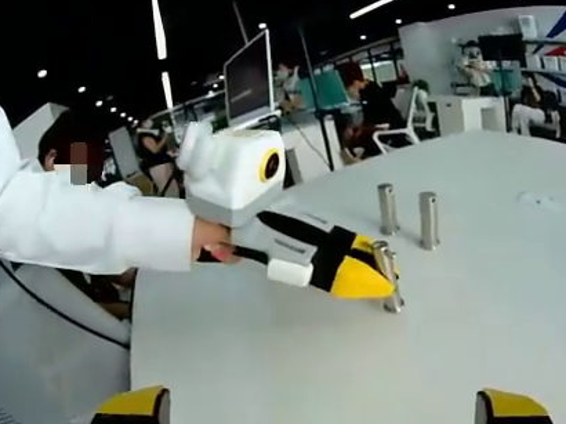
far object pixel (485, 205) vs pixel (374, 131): pixel (374, 131)
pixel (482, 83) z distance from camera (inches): 125.4
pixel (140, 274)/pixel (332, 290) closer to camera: pixel (332, 290)
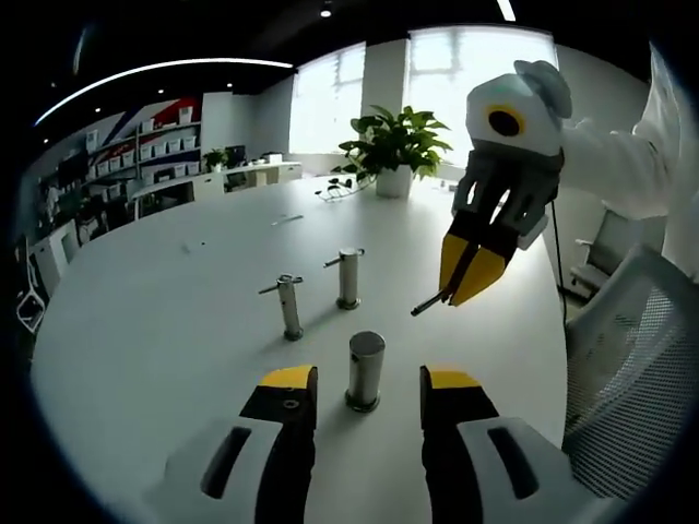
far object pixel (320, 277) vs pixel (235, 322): pixel (320, 277)
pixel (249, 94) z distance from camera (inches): 156.5
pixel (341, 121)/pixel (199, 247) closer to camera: pixel (199, 247)
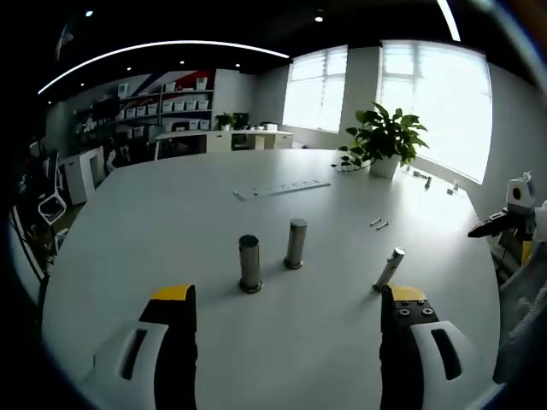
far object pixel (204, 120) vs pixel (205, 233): pixel (204, 120)
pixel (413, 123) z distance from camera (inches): 24.9
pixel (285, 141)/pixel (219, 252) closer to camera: pixel (219, 252)
